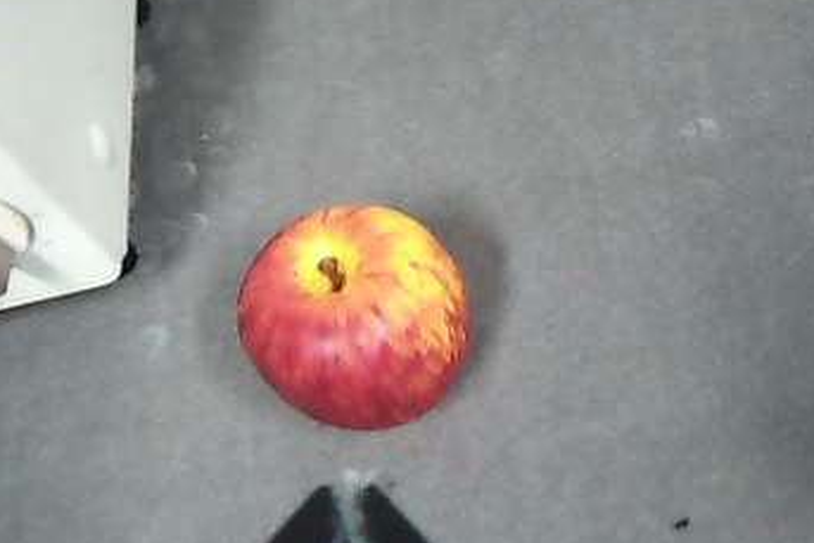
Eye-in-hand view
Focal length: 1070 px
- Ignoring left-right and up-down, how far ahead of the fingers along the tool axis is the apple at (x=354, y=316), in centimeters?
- Something like 19.6 centimeters.
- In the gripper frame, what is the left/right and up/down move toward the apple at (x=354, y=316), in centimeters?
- It's 0.2 centimeters to the right and 5.2 centimeters down.
